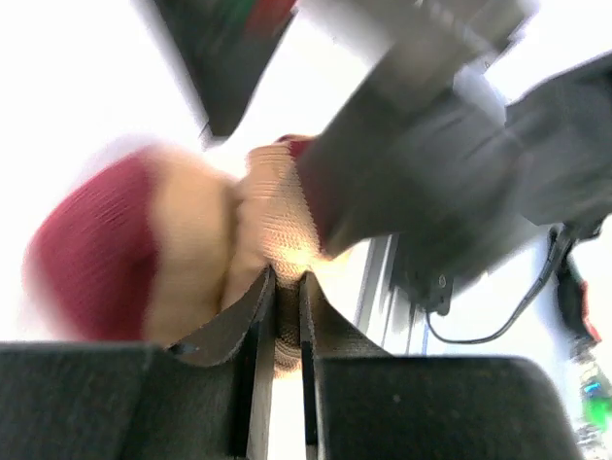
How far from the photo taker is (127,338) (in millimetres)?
123

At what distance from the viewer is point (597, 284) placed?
0.537 metres

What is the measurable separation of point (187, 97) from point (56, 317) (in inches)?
4.11

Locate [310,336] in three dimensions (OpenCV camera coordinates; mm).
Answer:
(1, 23, 83)

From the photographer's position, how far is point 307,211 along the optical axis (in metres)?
0.134

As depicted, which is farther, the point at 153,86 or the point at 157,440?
the point at 153,86

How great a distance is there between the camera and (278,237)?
0.135 m

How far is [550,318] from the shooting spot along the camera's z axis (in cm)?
53.4

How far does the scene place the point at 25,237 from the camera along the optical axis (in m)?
0.118

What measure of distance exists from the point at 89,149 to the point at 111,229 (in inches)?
1.38

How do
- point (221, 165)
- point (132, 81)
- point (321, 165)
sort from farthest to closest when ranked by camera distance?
point (221, 165) > point (132, 81) > point (321, 165)

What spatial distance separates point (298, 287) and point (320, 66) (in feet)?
0.568

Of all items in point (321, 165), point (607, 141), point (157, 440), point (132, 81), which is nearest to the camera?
point (157, 440)

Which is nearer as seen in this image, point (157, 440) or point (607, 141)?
point (157, 440)

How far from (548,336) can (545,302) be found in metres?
0.047

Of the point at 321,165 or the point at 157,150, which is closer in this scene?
the point at 321,165

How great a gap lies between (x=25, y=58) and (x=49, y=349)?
136 millimetres

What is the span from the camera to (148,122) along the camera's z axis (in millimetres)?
155

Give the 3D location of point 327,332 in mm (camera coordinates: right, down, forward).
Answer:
(5, 23, 85)

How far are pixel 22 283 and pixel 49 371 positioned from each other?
0.107m

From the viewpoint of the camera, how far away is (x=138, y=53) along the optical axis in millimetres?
157

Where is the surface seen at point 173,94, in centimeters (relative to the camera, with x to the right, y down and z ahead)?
(-5.8, -5.9, 16.5)

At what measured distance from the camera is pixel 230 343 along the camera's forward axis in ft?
0.252
